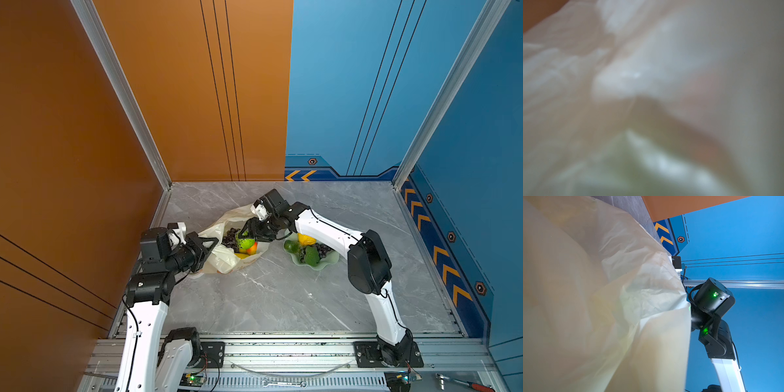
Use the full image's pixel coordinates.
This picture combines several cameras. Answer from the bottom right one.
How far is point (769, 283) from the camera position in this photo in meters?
0.723

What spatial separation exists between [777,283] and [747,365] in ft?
1.823

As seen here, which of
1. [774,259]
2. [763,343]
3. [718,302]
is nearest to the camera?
[718,302]

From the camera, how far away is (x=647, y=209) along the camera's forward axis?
21.28 inches

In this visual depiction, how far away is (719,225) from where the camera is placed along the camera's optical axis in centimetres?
51.0

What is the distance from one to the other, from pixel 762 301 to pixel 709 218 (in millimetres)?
677

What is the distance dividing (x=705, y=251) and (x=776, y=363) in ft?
2.402

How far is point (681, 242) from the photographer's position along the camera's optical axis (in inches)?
25.69

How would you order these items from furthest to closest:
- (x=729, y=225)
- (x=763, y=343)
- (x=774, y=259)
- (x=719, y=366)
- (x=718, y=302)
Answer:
(x=763, y=343), (x=774, y=259), (x=729, y=225), (x=719, y=366), (x=718, y=302)

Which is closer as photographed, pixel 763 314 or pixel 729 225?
pixel 729 225

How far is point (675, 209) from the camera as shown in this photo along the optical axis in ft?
1.646

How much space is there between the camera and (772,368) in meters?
0.595

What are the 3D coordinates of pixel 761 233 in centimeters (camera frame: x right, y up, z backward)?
(51.2, 26.8, -48.6)

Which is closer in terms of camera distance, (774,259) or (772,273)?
(774,259)

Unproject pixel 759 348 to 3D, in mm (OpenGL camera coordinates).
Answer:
(665, -315, -650)

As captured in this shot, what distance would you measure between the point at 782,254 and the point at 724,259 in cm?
26.5

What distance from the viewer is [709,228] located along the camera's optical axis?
53.5 cm

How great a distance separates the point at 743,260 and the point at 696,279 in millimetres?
369

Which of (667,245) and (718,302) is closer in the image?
(718,302)

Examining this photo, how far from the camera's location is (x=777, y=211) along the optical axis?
40.1 cm

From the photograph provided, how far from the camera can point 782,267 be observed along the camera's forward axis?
604 mm

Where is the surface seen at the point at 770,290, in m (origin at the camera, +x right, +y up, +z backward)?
(0.831, 0.022, -0.730)

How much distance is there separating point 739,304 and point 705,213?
65.5 centimetres
